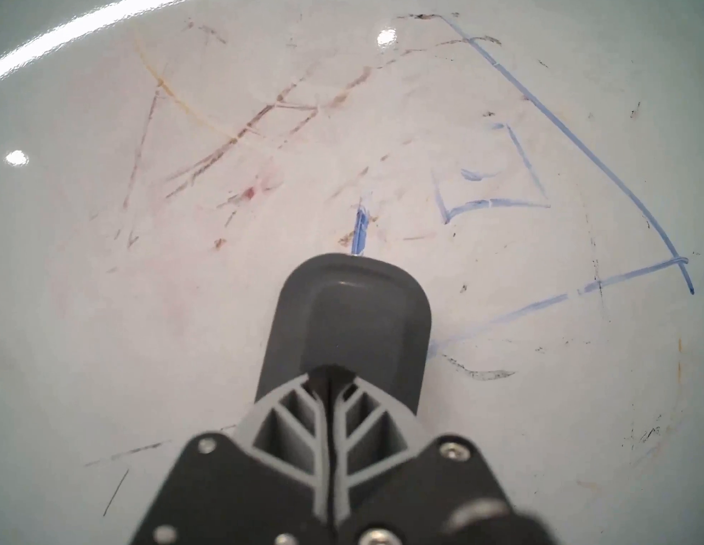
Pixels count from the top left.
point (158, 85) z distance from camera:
14.8 cm
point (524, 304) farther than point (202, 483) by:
9.9 cm
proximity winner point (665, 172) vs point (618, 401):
Point (618, 401)
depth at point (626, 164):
18.6 cm
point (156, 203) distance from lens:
14.0 cm
